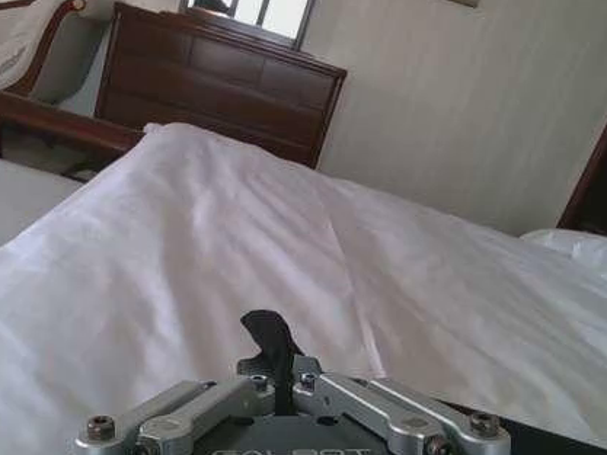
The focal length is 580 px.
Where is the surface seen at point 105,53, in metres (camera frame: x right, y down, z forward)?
(-1.012, -0.895, 2.854)

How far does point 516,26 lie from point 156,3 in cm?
198.8

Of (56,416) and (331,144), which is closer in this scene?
(56,416)

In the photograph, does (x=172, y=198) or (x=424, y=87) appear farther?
(x=424, y=87)

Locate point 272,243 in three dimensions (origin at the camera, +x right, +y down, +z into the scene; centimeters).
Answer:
(-4.2, 2.2, 77.5)

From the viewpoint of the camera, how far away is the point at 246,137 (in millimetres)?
2900

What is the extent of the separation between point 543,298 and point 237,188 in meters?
0.55

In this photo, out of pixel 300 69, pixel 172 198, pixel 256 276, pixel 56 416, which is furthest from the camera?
pixel 300 69

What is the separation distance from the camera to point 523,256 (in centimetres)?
127.0

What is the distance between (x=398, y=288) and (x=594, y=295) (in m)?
0.52

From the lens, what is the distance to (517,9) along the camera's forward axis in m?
3.28

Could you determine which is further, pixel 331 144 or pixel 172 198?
pixel 331 144

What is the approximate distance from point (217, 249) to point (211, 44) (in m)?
2.27

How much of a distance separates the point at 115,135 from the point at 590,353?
3.571ft

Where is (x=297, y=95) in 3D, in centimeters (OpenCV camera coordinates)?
(-3.4, -65.4, 285.9)

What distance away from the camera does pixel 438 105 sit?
11.133ft

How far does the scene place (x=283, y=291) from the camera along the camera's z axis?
25.50 inches

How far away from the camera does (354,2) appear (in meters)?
3.20

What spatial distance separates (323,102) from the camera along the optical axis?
2.88 metres

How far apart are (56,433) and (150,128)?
1.25 m

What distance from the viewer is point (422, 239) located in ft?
3.52

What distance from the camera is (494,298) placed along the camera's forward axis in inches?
34.47

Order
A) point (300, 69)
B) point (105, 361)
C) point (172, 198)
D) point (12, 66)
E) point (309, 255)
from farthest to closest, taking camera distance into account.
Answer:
1. point (300, 69)
2. point (12, 66)
3. point (172, 198)
4. point (309, 255)
5. point (105, 361)
